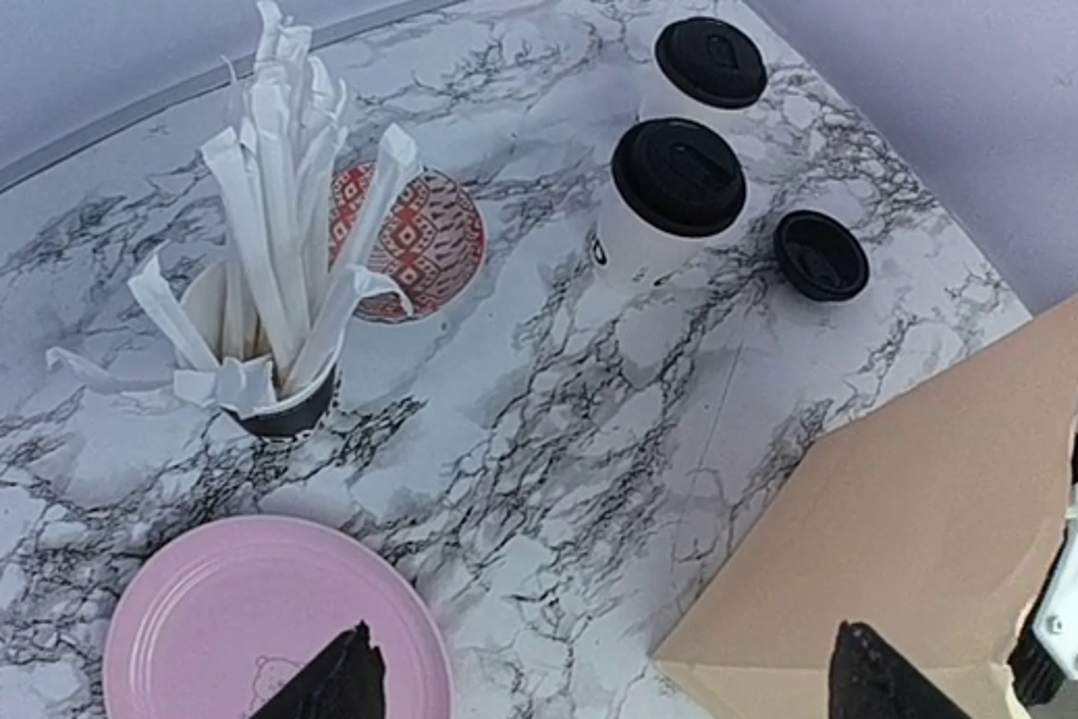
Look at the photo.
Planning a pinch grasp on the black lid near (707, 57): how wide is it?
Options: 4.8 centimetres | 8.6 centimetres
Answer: 8.6 centimetres
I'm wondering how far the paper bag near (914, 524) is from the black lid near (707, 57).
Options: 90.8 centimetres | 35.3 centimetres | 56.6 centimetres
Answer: 35.3 centimetres
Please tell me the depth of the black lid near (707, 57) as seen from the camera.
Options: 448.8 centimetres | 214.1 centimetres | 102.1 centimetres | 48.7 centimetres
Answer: 48.7 centimetres
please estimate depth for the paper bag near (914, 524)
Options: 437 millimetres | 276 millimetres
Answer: 276 millimetres
